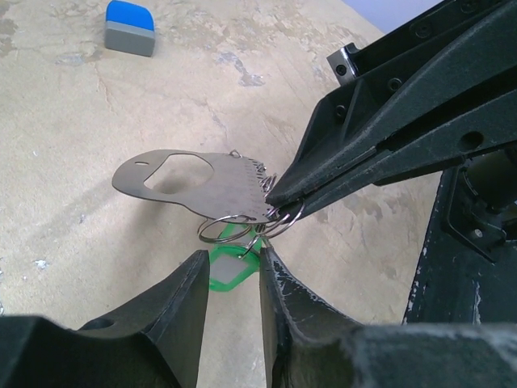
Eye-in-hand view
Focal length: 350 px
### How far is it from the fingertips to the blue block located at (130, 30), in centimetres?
about 25.9 centimetres

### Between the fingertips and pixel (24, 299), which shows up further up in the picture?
the fingertips

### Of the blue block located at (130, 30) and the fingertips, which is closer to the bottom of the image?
the fingertips

